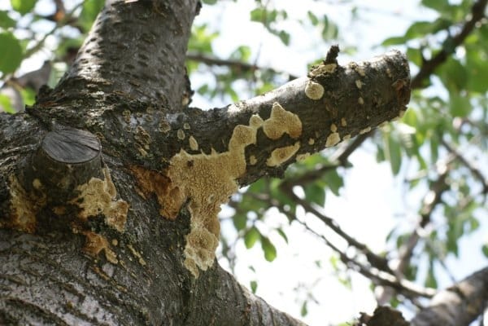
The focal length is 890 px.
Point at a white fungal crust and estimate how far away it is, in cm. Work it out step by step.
Position in the image: (214, 181)
Edge pixels: (173, 218), (284, 109)
Apparent size = √((284 − 173)² + (218 − 109)²) = 156 px
Physical size ≈ 17.1 cm
Distance from the camera = focal length × physical size / apparent size = 890 × 17.1 / 156 = 97.6 cm
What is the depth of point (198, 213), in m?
0.980
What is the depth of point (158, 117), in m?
0.982
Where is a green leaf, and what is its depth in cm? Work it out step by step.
Position in the image: (394, 155)
Edge pixels: (390, 134), (396, 174)
Apparent size = √((396 − 390)² + (174 − 134)²) = 40 px
Physical size ≈ 8.4 cm
Distance from the camera = focal length × physical size / apparent size = 890 × 8.4 / 40 = 186.9 cm
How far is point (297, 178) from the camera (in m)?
1.836
